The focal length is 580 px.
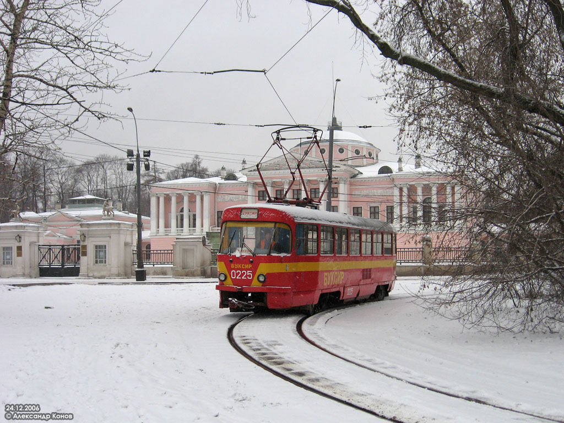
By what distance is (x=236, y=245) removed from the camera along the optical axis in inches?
548

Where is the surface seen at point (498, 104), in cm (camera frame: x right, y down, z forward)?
(375, -185, 996)

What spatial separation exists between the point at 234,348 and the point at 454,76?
5.87m

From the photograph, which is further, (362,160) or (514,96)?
(362,160)

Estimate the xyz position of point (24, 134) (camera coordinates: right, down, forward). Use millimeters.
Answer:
(-5384, -1618, 12031)

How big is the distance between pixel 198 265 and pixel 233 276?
19.6m

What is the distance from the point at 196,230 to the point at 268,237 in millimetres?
58019

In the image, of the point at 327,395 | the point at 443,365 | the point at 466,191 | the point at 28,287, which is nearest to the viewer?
the point at 327,395

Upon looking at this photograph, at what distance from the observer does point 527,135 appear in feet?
32.6

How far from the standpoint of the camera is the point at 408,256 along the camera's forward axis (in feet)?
133

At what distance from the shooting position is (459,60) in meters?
11.3

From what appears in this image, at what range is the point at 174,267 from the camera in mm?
33000

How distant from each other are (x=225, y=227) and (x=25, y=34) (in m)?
6.07

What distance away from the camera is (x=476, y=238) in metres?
10.5

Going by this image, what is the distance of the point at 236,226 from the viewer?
14047 millimetres

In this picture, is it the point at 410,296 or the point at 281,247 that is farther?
the point at 410,296

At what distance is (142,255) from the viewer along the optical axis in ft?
107

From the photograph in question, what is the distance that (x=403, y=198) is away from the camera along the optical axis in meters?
13.8

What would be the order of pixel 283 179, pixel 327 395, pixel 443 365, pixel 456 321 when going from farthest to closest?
1. pixel 283 179
2. pixel 456 321
3. pixel 443 365
4. pixel 327 395

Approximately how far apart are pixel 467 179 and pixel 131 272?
27.3 m

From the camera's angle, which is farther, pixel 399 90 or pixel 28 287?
pixel 28 287

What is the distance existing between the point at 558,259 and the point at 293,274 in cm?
593

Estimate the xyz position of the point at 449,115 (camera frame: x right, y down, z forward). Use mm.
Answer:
(3192, -1819, 10953)
